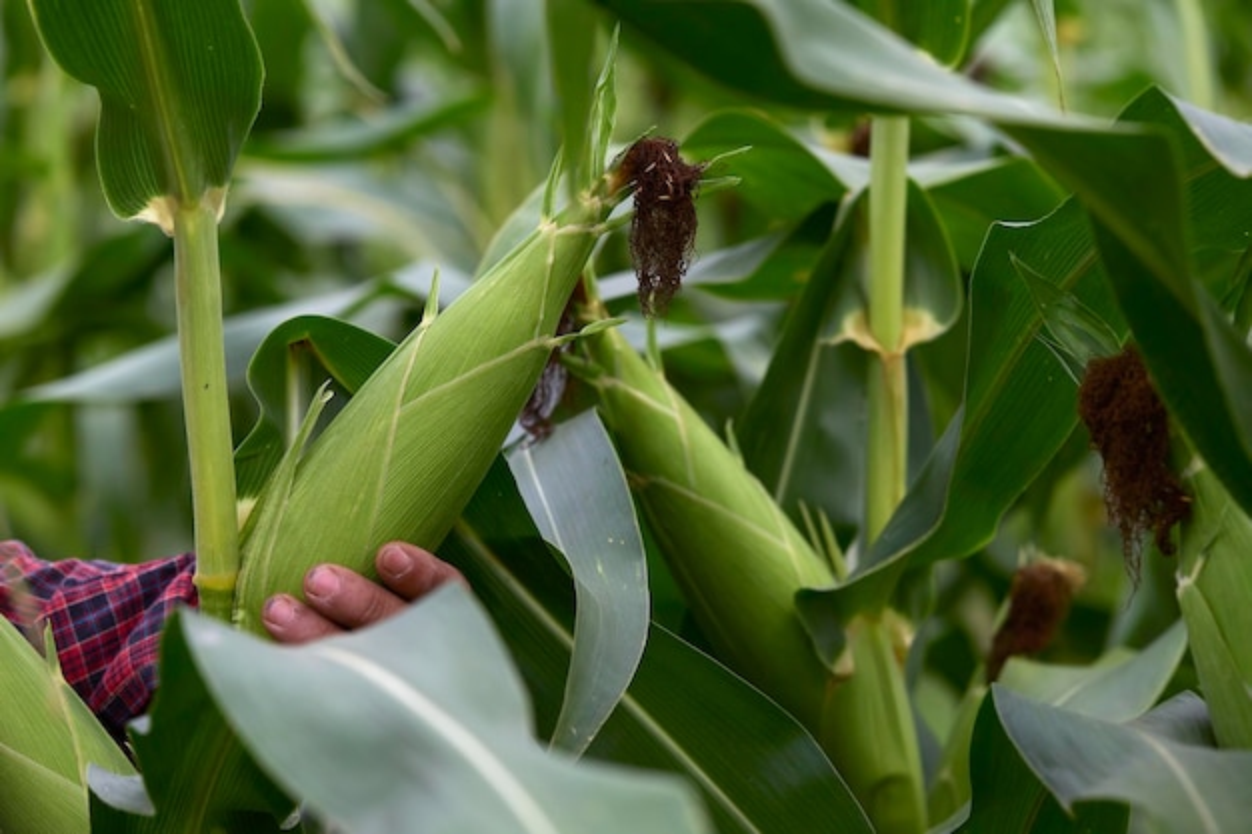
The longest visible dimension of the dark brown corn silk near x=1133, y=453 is 0.085 m.
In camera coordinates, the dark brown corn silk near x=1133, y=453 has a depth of 0.942 m.
